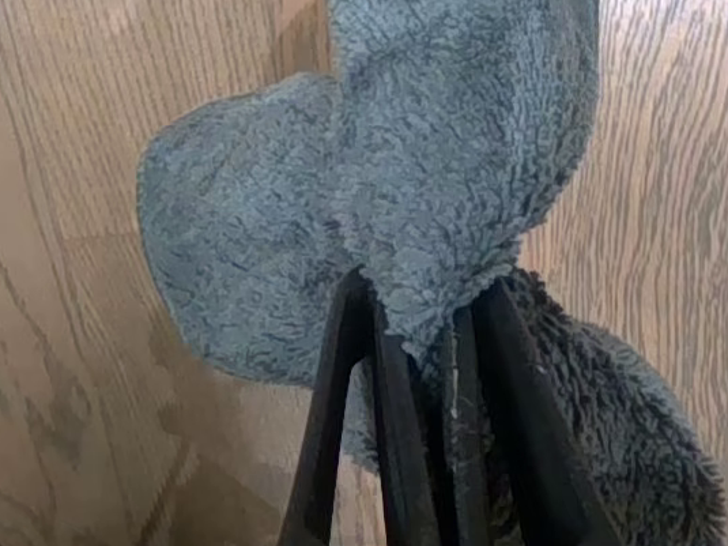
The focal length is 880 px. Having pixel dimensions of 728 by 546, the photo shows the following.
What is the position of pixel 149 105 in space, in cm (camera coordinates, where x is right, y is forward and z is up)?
(-11.0, 44.6, 8.6)

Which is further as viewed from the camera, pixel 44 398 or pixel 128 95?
pixel 44 398

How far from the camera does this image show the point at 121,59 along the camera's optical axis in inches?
17.21

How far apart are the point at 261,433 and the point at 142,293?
0.110 m

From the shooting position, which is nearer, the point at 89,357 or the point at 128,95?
the point at 128,95

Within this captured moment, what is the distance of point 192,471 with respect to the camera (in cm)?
52.3

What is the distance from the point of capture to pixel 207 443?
1.696 ft

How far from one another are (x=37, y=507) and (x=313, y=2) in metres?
0.344

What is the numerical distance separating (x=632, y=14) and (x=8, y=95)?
31.4 cm

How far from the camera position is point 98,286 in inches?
18.91

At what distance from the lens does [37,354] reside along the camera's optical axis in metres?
0.495

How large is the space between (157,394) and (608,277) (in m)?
0.265

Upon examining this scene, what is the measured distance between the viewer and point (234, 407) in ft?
1.667

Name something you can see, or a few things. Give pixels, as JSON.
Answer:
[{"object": "cloth", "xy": [441, 64]}]

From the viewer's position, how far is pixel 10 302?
483mm

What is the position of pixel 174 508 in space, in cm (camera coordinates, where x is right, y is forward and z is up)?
(-11.8, 53.2, -14.4)

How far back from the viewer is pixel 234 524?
0.536 meters
